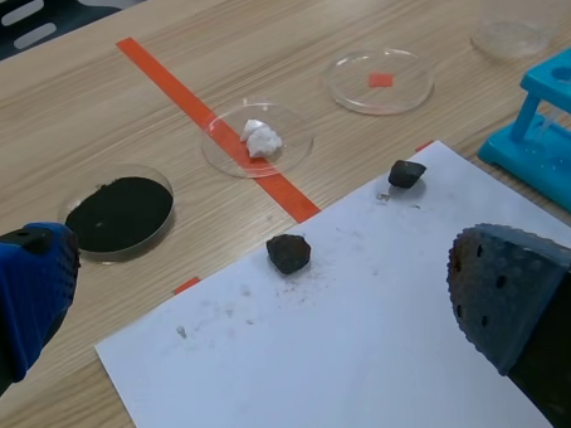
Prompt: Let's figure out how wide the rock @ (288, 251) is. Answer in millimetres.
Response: 26 millimetres.

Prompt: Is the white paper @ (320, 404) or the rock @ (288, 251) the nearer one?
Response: The white paper.

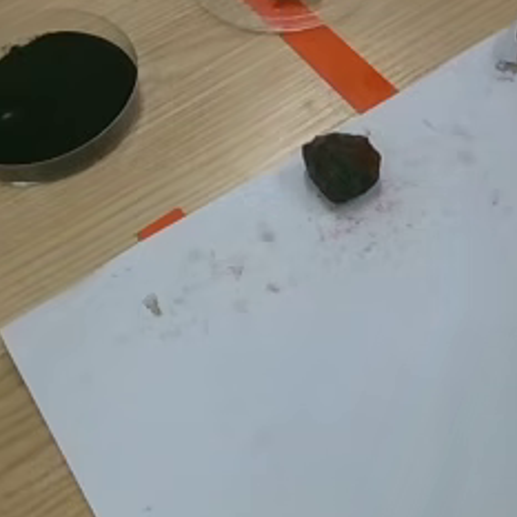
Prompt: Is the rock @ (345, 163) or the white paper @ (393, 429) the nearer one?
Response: The white paper.

